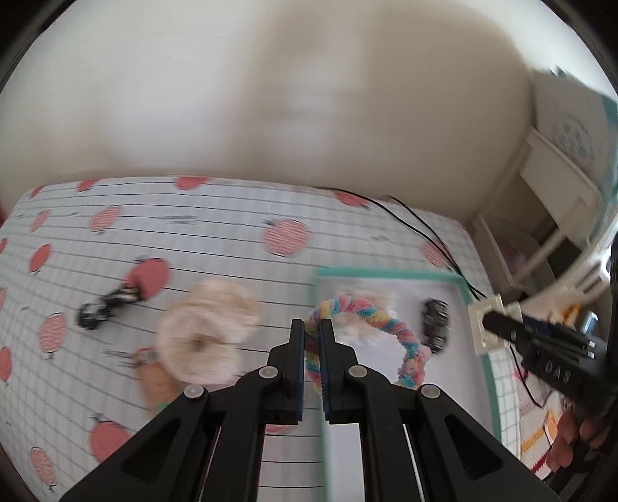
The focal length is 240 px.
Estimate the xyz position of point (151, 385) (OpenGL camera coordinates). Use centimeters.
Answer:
(-14.5, -11.0, -16.5)

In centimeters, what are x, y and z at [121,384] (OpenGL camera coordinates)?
(-19.9, -12.7, -17.2)

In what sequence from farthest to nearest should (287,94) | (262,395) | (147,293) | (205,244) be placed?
(287,94) → (205,244) → (147,293) → (262,395)

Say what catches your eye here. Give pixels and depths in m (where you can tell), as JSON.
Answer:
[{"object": "teal-edged tray", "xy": [386, 272], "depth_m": 0.304}, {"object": "black hair ornament", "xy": [108, 305], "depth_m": 0.194}, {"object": "pastel rainbow braided hair tie", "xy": [371, 313]}, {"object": "cream scrunchie", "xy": [205, 336], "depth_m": 0.201}, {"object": "strawberry-print cloth", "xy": [232, 239], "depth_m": 0.312}]

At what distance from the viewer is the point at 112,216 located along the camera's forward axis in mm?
298

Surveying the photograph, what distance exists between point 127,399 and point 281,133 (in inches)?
18.60

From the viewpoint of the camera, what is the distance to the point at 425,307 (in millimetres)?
280

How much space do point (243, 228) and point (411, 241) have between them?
0.900 feet

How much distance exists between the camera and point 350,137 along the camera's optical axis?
1.313 ft

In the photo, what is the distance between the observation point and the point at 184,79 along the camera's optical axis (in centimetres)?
28.2

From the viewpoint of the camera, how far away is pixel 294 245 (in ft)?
1.067

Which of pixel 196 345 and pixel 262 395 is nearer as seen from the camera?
pixel 262 395

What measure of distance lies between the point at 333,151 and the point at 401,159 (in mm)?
144

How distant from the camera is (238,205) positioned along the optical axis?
13.93 inches

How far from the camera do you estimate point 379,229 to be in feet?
1.238

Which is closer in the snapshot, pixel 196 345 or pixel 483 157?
pixel 196 345

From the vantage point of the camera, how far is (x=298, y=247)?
1.063ft

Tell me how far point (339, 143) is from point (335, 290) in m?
0.298
